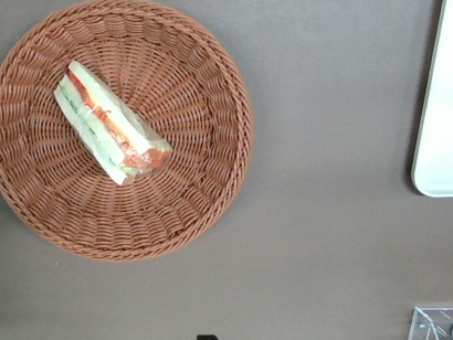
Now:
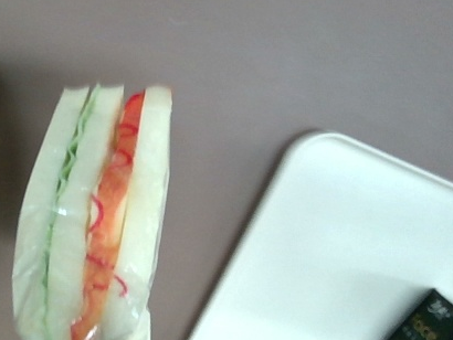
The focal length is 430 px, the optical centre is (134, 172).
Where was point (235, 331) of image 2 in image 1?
[444, 144]
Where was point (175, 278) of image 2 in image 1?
[388, 124]
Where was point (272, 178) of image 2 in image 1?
[436, 22]
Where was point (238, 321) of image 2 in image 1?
[444, 136]
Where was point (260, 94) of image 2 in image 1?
out of view
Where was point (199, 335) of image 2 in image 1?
[419, 157]
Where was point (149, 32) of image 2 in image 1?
out of view
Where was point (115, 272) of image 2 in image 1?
out of view
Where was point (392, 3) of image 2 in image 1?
out of view
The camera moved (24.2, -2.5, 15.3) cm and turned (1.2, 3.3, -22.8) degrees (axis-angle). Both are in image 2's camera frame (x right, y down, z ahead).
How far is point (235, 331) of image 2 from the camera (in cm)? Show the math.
Match in image 1: (444, 144)
Lens distortion: small
Without the rotation = (444, 144) rotated by (-1.2, -3.3, 22.8) degrees = (394, 267)
Disparity in x = 394 − 235 = 159 px
Pixels from centre = 394 − 134 = 260 px
Depth = (focal length × move right − pixels from centre × move ahead) / disparity = (430 × 24.2 − 260 × 15.3) / 159 = (10406 − 3978) / 159 = 6428 / 159 = 40.4 cm
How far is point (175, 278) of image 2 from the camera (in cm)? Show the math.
Match in image 1: (388, 124)
Lens distortion: small
Without the rotation = (388, 124) rotated by (-1.2, -3.3, 22.8) degrees = (353, 228)
Disparity in x = 353 − 175 = 178 px
Pixels from centre = 353 − 134 = 219 px
Depth = (focal length × move right − pixels from centre × move ahead) / disparity = (430 × 24.2 − 219 × 15.3) / 178 = (10406 − 3350.7) / 178 = 7055.3 / 178 = 39.6 cm
